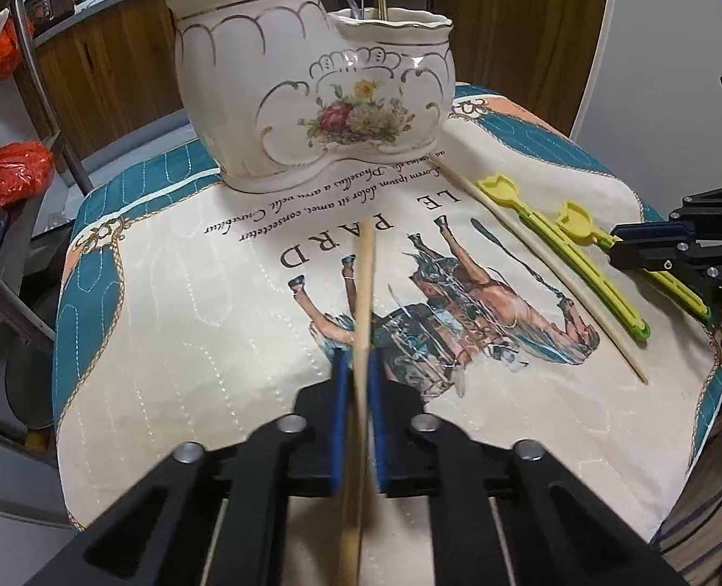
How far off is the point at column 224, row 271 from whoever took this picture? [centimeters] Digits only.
15.8
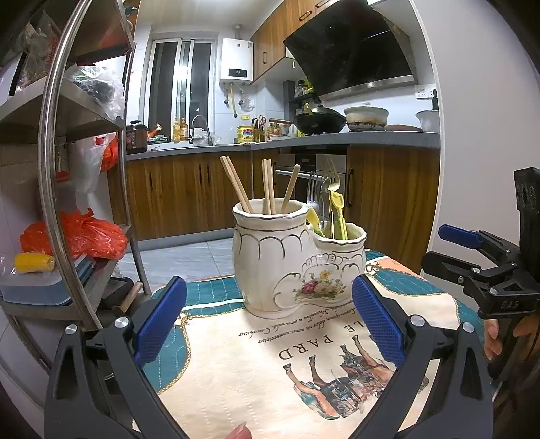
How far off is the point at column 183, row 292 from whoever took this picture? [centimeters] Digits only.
10.3
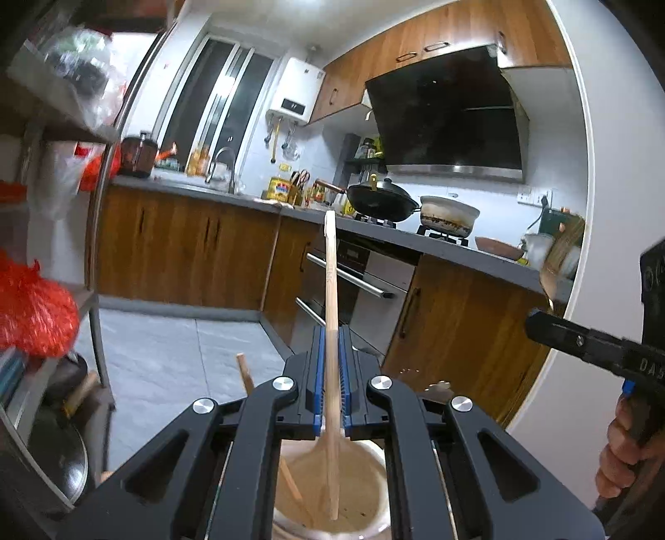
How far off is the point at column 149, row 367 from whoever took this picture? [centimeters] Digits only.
88.6
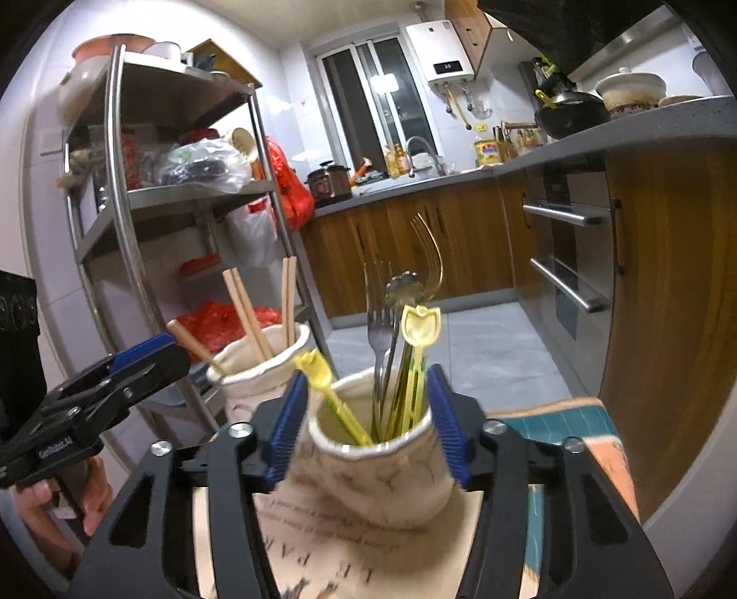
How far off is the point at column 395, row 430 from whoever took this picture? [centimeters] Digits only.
17.3
